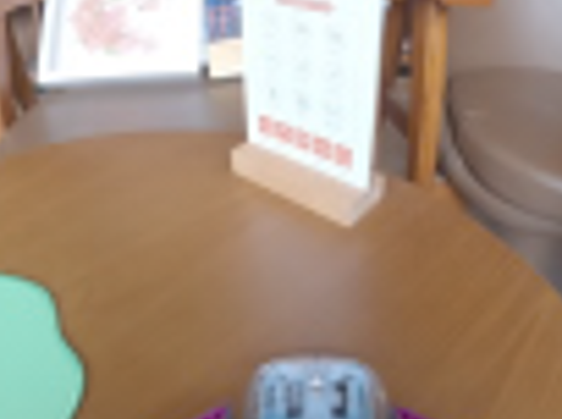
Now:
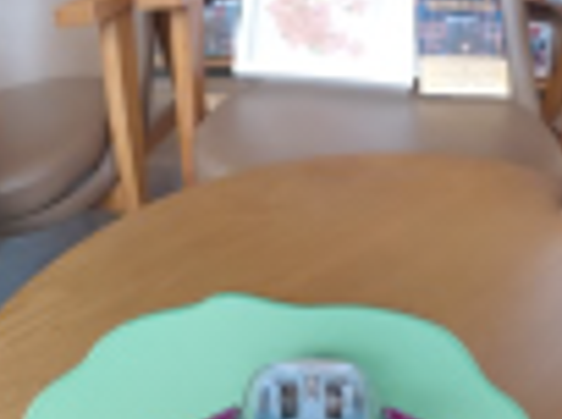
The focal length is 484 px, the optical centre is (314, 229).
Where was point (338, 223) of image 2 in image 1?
[11, 206]
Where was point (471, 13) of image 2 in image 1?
out of view
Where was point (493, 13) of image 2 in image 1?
out of view
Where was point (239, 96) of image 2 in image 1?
[44, 105]
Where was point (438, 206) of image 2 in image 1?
[101, 181]
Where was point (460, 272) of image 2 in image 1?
[86, 239]
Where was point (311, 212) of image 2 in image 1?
out of view
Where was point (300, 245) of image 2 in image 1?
out of view
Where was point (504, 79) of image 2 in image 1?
hidden
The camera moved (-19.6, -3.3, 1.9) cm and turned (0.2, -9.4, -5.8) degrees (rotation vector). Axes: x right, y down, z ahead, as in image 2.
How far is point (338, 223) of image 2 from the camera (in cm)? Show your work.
Same point in image 1: (11, 206)
Lens distortion: too large to triangulate
Depth ≈ 34.1 cm
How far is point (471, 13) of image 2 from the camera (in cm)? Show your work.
Same point in image 1: out of view, so can't triangulate
Depth ≈ 73.8 cm
